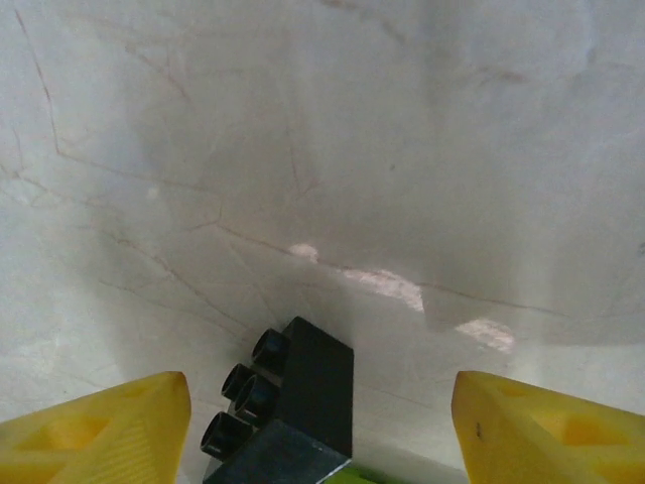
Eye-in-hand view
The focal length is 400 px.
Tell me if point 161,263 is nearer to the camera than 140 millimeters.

yes

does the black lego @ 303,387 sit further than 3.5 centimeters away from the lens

yes

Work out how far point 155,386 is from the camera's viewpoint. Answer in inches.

roughly 3.2 inches

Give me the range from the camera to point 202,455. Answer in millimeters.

roughly 133 millimeters

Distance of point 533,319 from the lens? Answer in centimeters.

roughly 9.8 centimeters

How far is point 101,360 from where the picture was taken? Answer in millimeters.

roughly 117 millimeters

